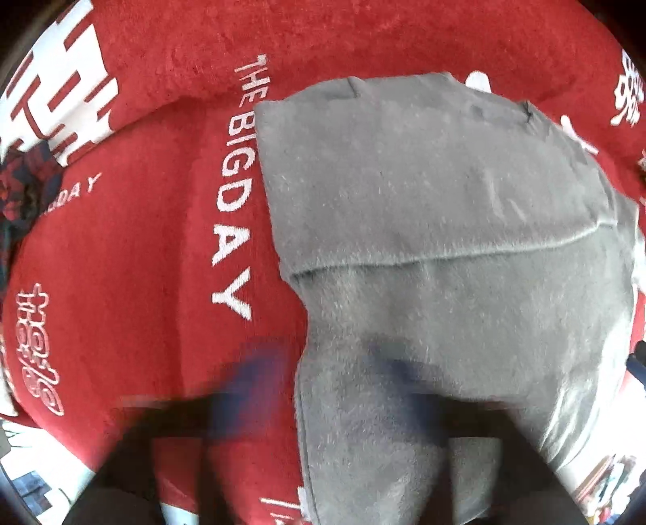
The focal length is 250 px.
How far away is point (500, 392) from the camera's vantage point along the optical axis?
0.123 metres

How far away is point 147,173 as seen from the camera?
0.626 feet

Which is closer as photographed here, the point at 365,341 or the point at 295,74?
the point at 365,341

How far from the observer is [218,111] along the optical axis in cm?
20.5

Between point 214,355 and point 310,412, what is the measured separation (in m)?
0.082

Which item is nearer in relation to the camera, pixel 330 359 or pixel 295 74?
pixel 330 359

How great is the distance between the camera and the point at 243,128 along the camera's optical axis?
194 millimetres

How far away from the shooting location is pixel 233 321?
16.1 centimetres

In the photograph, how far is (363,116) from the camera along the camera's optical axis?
6.42 inches

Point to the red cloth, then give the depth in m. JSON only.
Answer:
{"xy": [133, 250], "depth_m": 0.177}

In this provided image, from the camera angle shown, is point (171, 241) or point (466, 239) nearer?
point (466, 239)

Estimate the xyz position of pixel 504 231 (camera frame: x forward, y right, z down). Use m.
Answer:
(0.146, 0.132, -0.031)

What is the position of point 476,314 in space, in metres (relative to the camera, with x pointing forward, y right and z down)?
(0.134, 0.095, 0.025)

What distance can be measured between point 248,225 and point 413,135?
0.459 feet

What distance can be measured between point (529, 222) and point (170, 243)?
30.4 centimetres

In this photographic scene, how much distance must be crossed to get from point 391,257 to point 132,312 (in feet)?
0.689

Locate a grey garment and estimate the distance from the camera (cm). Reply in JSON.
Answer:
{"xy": [424, 210], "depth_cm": 14.3}

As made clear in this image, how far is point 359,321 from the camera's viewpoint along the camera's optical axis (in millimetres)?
135

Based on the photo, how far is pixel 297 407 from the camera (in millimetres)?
132
